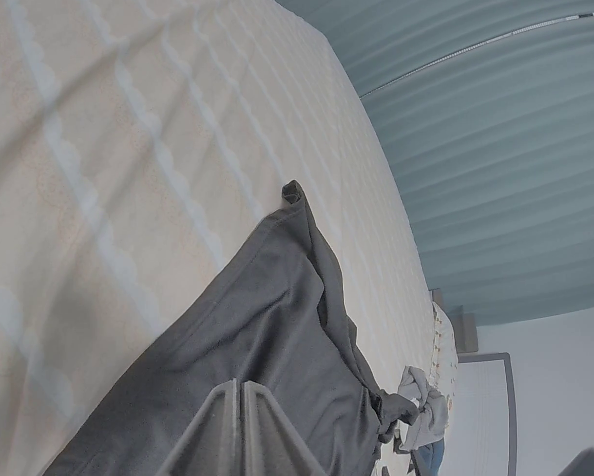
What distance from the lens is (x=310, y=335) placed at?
27.8cm

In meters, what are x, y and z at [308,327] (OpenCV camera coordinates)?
(0.015, 0.100, 0.277)

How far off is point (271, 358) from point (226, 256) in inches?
4.02

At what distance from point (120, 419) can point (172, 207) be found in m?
0.149

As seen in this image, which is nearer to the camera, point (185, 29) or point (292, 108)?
point (185, 29)

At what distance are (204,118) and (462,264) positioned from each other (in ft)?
5.790

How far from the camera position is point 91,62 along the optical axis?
133 millimetres

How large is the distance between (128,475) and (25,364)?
0.091m

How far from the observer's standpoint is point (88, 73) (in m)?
0.130

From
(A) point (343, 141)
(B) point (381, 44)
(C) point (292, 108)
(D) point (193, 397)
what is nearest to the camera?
(D) point (193, 397)

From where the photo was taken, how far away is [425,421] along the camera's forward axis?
0.496 m

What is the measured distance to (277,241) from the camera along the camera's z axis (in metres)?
0.261

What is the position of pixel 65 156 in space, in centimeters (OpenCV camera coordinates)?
(-14.1, -5.6, 11.3)

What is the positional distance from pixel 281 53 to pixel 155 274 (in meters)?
0.512

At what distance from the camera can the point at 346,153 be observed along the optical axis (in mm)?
582

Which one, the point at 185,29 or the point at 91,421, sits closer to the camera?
the point at 91,421

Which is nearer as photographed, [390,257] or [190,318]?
[190,318]

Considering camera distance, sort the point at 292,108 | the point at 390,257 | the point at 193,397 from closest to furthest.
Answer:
the point at 193,397
the point at 292,108
the point at 390,257

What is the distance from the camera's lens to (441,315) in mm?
1354

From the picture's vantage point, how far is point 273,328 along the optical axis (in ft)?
0.737

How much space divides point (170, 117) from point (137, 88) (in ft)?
0.129

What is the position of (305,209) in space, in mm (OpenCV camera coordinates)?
(10, -33, 299)

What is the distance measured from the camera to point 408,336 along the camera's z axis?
729 mm
